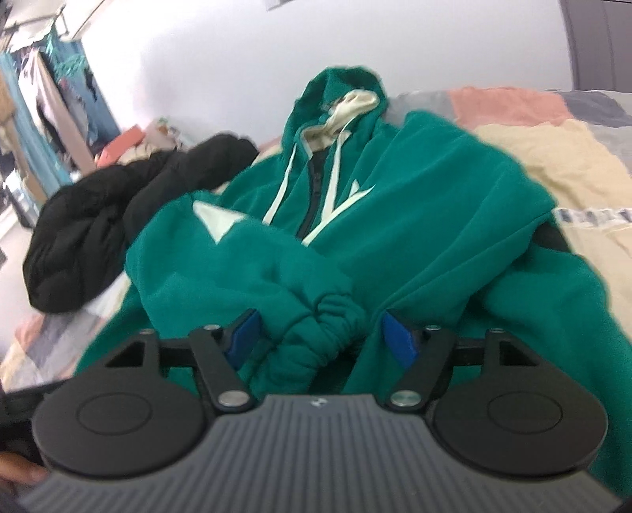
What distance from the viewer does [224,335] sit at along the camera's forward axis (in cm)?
9.6

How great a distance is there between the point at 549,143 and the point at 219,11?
1.699 metres

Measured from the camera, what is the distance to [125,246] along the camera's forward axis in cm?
52.0

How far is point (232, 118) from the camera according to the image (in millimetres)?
1604

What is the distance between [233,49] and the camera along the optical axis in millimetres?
1314

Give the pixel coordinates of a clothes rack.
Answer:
[44, 103]

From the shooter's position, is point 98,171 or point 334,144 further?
point 98,171

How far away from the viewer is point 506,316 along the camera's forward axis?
0.131 meters

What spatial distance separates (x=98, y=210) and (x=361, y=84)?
2.229 feet

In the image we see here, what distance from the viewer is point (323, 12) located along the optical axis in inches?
44.43

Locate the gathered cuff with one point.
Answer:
(332, 316)

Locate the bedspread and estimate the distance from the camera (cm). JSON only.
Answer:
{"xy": [553, 166], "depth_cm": 26.3}

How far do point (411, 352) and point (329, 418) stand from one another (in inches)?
1.87

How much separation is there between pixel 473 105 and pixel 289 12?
1286mm

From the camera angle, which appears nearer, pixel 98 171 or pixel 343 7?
pixel 98 171

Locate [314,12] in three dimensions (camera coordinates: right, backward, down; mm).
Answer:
(-43, -1132, -1188)

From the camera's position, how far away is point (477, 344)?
81 mm

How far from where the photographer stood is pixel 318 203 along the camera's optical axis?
1.167 ft

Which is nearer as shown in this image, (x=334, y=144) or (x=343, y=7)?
(x=334, y=144)

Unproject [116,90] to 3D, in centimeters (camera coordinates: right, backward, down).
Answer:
(-150.3, -151.1, -114.7)
